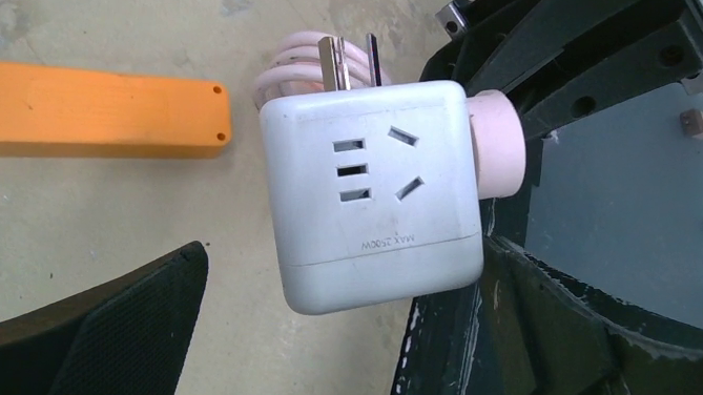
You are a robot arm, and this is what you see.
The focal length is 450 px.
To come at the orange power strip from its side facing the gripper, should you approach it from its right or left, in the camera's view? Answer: right
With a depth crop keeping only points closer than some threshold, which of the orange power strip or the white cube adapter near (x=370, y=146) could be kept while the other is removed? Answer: the white cube adapter
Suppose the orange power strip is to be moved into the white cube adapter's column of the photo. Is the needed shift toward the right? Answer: yes
